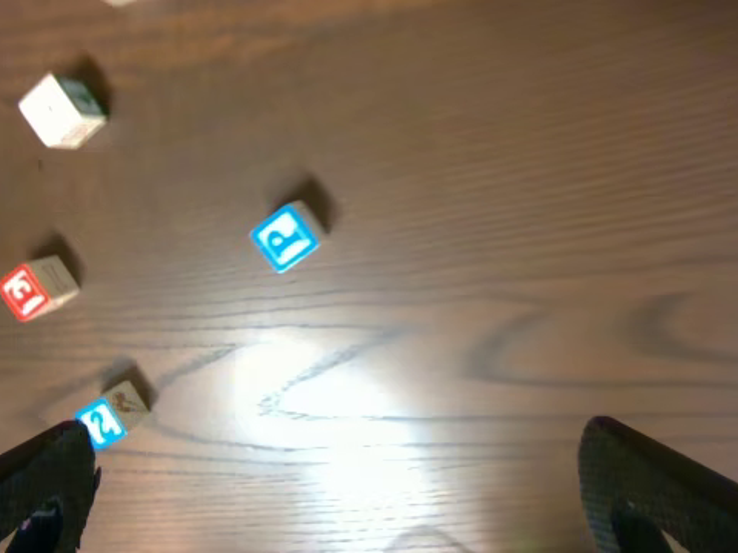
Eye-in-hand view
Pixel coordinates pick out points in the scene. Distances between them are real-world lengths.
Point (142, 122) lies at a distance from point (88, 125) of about three centimetres.
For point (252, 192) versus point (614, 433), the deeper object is point (252, 192).
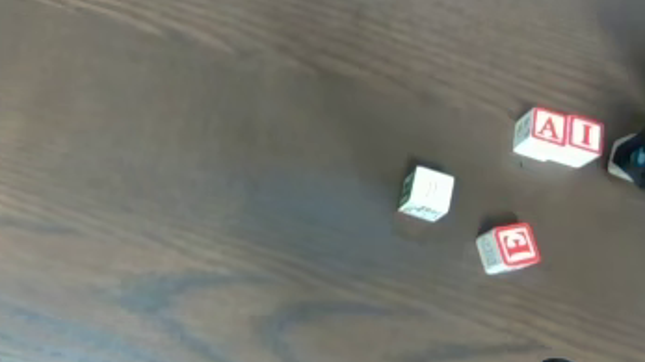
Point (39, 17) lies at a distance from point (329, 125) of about twenty-six centimetres.
